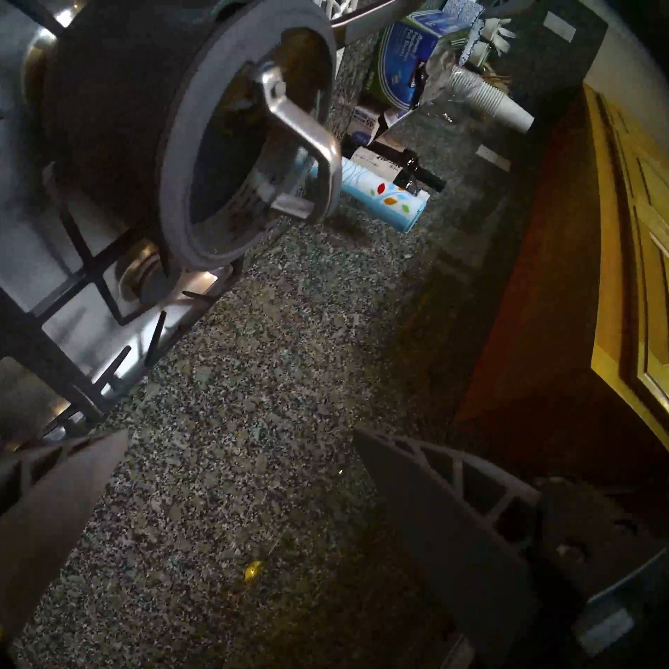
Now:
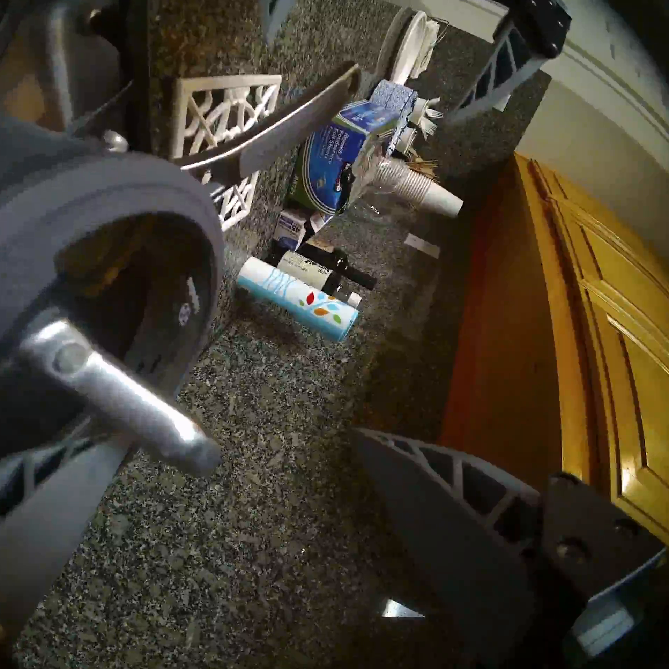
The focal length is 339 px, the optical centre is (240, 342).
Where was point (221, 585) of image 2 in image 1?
[286, 426]
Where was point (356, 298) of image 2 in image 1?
[425, 195]
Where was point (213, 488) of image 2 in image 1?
[282, 351]
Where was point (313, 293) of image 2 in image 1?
[384, 183]
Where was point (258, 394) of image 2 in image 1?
[324, 279]
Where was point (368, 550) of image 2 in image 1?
[414, 416]
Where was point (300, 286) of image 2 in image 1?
[372, 177]
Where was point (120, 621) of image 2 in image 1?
[202, 448]
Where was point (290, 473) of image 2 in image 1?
[350, 346]
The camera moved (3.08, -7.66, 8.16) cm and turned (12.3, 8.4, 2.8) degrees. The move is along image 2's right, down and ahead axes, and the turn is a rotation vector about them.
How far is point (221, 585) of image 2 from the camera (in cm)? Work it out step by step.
Match in image 1: (286, 426)
Lens distortion: too large to triangulate
Estimated depth ≈ 41.5 cm
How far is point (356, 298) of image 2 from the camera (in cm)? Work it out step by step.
Match in image 1: (425, 195)
Lens distortion: too large to triangulate
Estimated depth ≈ 65.9 cm
